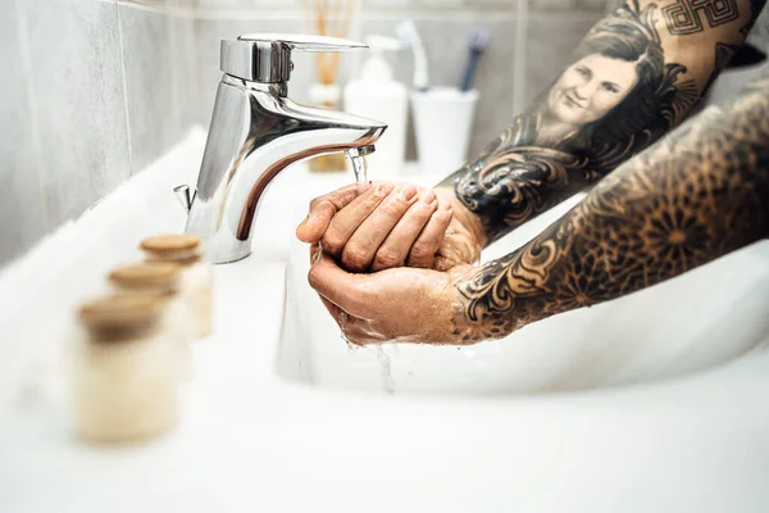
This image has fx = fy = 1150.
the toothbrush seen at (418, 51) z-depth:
136.2 centimeters.
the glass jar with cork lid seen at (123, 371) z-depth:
66.4 centimeters.
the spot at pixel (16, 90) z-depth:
82.1 centimeters.
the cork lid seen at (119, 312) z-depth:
66.4 centimeters.
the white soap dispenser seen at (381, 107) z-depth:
132.0 centimeters.
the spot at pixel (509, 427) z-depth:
71.7 centimeters.
